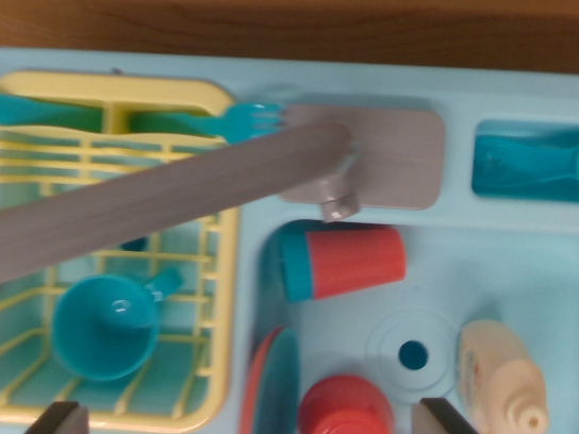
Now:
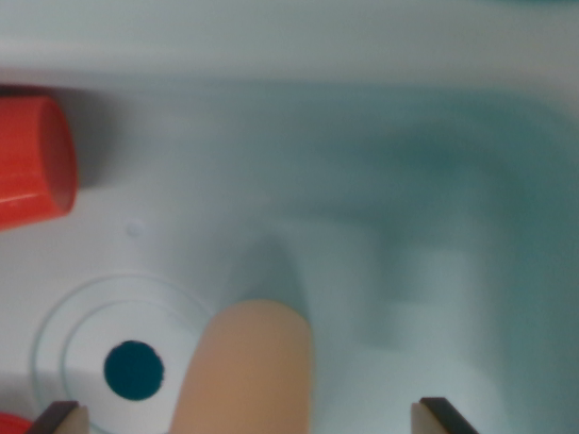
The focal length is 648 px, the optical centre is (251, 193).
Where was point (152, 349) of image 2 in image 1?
[422, 344]
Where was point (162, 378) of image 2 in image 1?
[427, 358]
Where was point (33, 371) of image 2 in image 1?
[366, 355]
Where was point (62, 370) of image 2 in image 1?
[378, 354]
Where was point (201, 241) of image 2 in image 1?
[449, 293]
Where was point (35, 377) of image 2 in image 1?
[367, 357]
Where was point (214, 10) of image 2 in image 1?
[507, 210]
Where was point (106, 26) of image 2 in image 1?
[469, 215]
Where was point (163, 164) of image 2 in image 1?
[432, 256]
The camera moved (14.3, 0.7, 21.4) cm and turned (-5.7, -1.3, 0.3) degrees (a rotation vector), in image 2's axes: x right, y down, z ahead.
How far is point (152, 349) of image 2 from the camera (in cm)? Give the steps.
Same point in image 1: (422, 344)
Lens distortion: small
With the camera's turn undone = (422, 344) rotated by (5.7, 1.3, -0.3) degrees = (435, 277)
Shift in x = 435 - 152 = 283 px
Pixels from centre = 435 - 251 = 184 px
Depth = (focal length * move right - pixels from centre * move ahead) / shift = (648 * 14.3 - 184 * 21.4) / 283 = (9266.4 - 3937.6) / 283 = 5328.8 / 283 = 18.8 cm
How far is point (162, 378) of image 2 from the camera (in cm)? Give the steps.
Same point in image 1: (427, 358)
Lens distortion: small
With the camera's turn undone = (427, 358) rotated by (5.7, 1.3, -0.3) degrees = (440, 291)
Shift in x = 440 - 162 = 278 px
Pixels from centre = 440 - 251 = 189 px
Depth = (focal length * move right - pixels from centre * move ahead) / shift = (648 * 14.3 - 189 * 21.4) / 278 = (9266.4 - 4044.6) / 278 = 5221.8 / 278 = 18.8 cm
